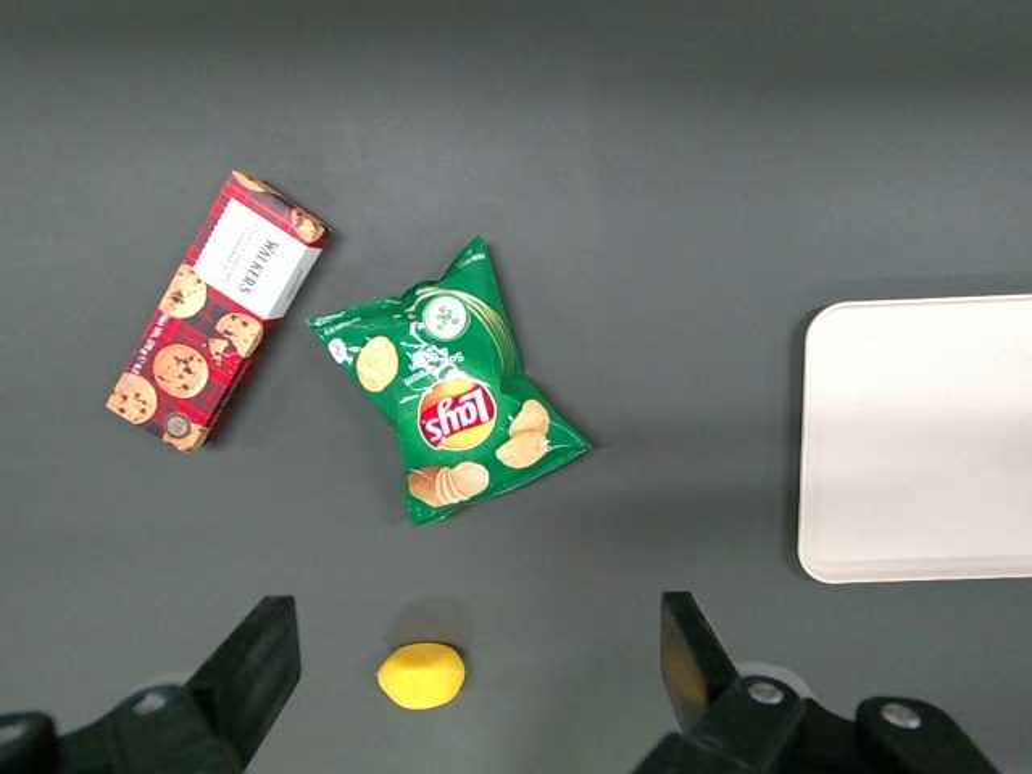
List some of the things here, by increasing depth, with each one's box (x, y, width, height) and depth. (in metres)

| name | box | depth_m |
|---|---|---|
| red cookie box | [106, 171, 225, 281] | 0.479 |
| green chip bag | [308, 237, 282, 287] | 0.491 |
| white tray | [798, 295, 234, 289] | 0.551 |
| yellow lemon | [377, 642, 89, 68] | 0.555 |

